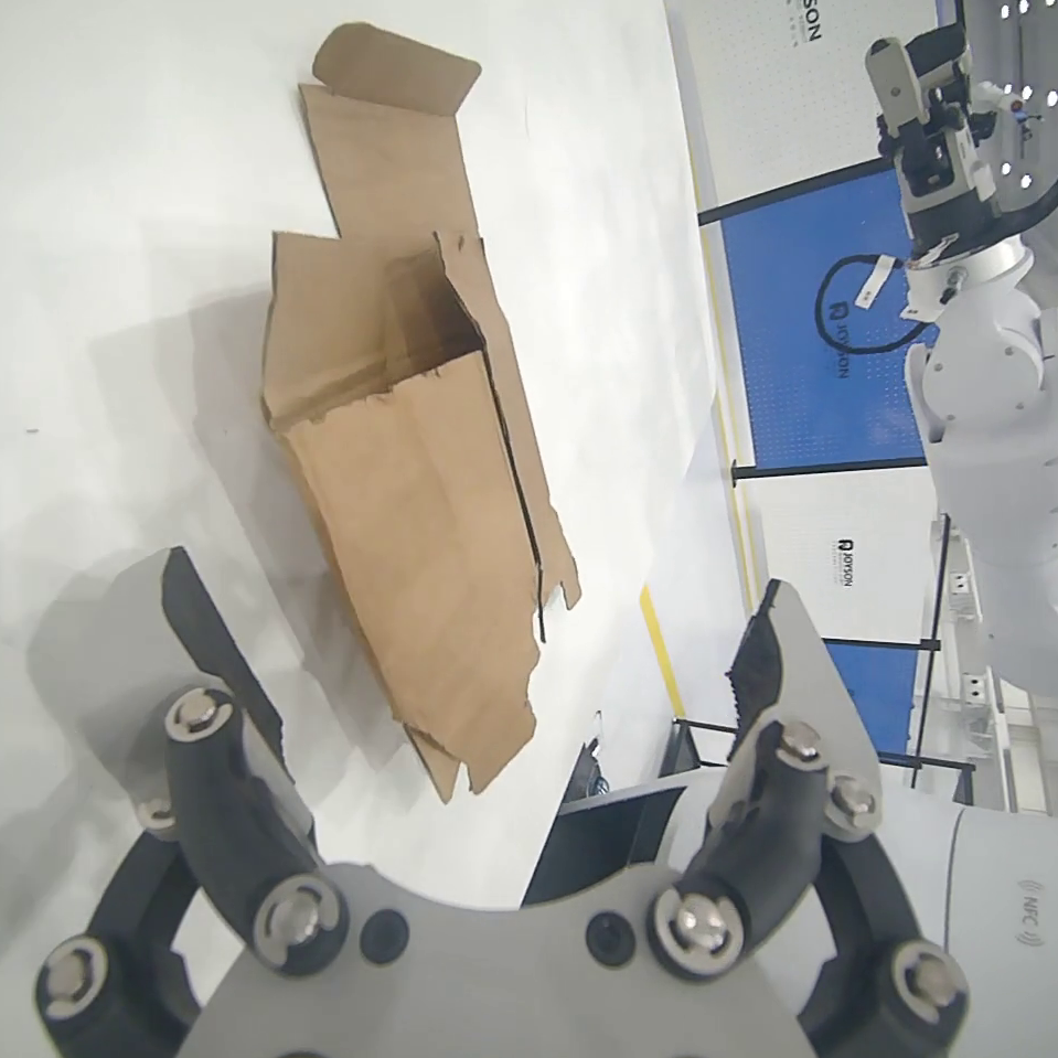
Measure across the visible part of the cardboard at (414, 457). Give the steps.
Actual size ≈ 22.8 cm
Edge pixels: (332, 33), (479, 791)
Apparent size = √((479 - 332)² + (791 - 33)²) = 772 px
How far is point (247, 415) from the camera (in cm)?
13.2
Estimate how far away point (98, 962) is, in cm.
6.3
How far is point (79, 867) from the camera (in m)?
0.103
